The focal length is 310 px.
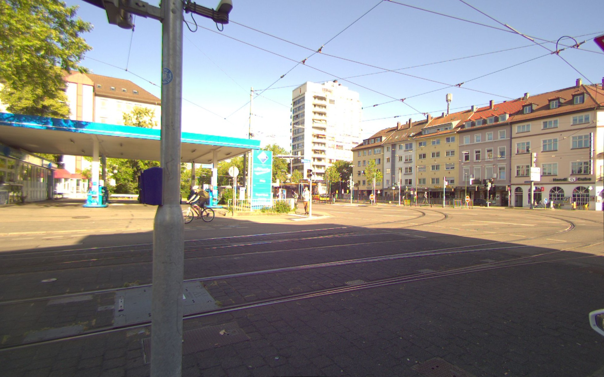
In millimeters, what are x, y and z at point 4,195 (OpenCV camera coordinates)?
(-18543, 302, 19131)

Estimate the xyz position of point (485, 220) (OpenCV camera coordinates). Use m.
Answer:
(9.10, 1.43, 15.53)

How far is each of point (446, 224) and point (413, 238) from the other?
5.39 m

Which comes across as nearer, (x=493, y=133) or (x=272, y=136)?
(x=272, y=136)

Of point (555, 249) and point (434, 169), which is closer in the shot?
point (555, 249)

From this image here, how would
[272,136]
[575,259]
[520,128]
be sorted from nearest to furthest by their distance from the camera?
1. [575,259]
2. [272,136]
3. [520,128]

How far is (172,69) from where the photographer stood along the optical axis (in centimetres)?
163

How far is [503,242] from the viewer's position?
8741mm

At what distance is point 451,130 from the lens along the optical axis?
209ft

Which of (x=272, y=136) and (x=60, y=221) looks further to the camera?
(x=272, y=136)

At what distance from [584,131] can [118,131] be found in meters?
59.7

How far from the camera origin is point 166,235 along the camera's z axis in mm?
9434

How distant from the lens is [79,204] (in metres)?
20.5

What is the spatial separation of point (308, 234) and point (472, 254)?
4.59 meters

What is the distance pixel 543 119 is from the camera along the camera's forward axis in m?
50.6

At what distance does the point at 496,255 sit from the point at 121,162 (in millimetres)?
48724

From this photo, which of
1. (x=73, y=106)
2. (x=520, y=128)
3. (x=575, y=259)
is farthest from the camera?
(x=520, y=128)

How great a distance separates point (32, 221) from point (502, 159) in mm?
64106

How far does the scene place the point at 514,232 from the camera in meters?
11.0

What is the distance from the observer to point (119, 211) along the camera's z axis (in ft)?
55.5

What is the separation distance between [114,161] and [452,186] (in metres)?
59.8

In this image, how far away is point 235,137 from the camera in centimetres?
2325

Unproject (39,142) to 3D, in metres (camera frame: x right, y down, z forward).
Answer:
(-20.78, -3.67, 24.29)
